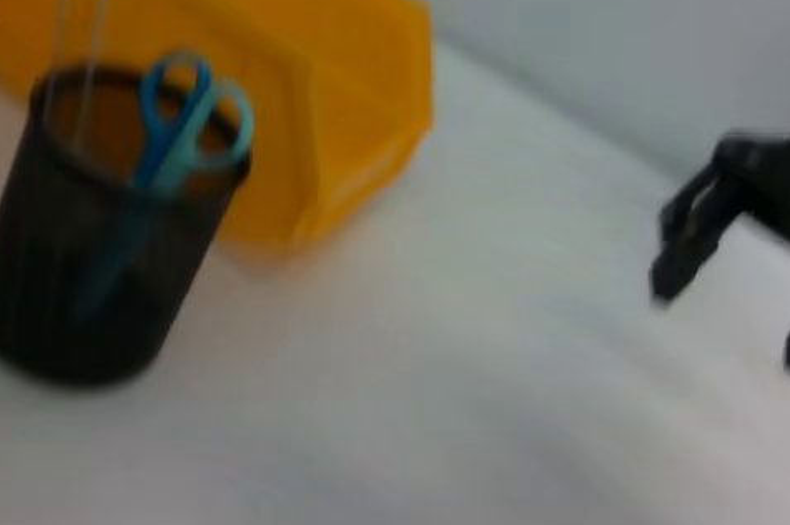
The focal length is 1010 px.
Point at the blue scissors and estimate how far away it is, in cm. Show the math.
Position in the image: (173, 157)
Edge pixels: (190, 176), (202, 57)
Size in pixels = √((202 − 190)² + (176 − 57)²) = 120 px
Actual size ≈ 4.5 cm
Depth = focal length × actual size ÷ size in pixels = 1010 × 4.5 ÷ 120 = 37.9 cm
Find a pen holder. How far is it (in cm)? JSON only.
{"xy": [74, 226], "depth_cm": 34.8}
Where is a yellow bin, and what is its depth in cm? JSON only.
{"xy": [325, 44], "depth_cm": 56.5}
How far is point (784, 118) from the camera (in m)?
0.76
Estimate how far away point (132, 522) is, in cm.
35.1
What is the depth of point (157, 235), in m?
0.35
